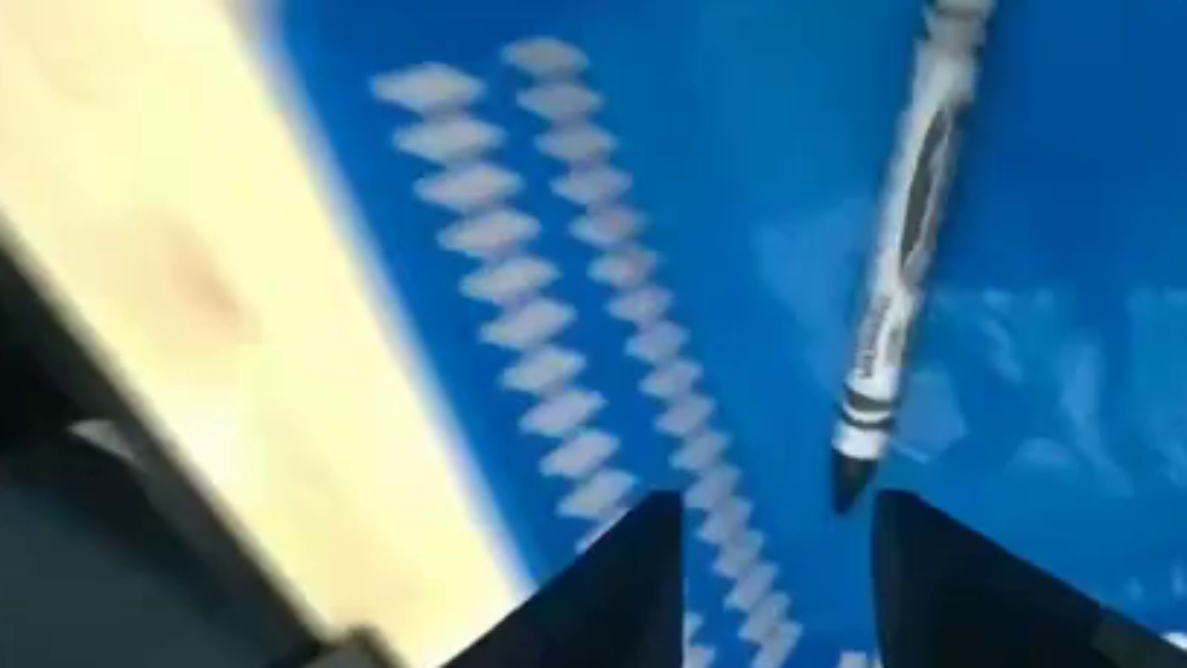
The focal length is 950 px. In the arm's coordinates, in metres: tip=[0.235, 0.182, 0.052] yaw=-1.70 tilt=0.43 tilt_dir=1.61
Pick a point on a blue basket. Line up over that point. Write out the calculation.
Blue basket: at (602, 24)
Going straight down, the gripper lands at: (893, 358)
Gap right in the picture ~ -0.053 m
Gap up in the picture ~ 0.049 m
Picture right, in the arm's axes = (cos(yaw), sin(yaw)) = (cos(-1.70), sin(-1.70)) = (-0.129, -0.992)
Picture up, in the arm's axes = (-sin(yaw), cos(yaw)) = (0.992, -0.129)
Move = gap right * picture right + gap up * picture up = -0.053 * (-0.129, -0.992) + 0.049 * (0.992, -0.129) = (0.055, 0.046) m
New position = tip + move = (0.235, 0.182) + (0.055, 0.046) = (0.290, 0.228) m
Distance to move = sqrt(0.055**2 + 0.046**2) = 0.072 m
Lined up before the move (within 0.02 m)? 0.072 >= 0.02, so no
